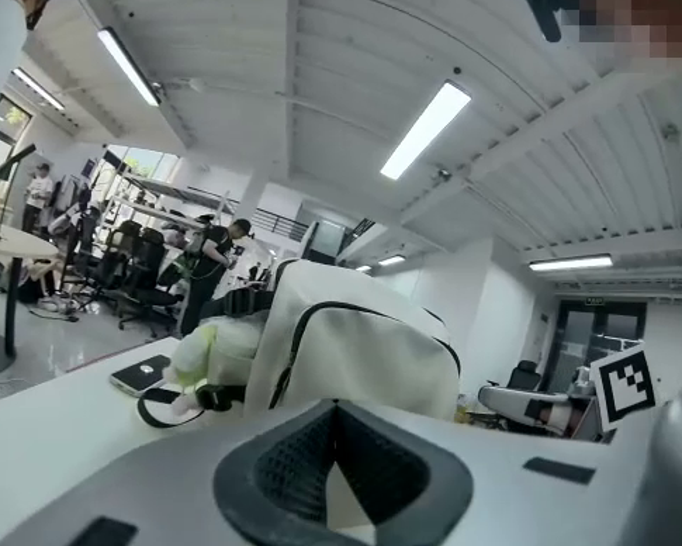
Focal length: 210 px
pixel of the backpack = (360, 355)
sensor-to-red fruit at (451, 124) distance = no red fruit in view
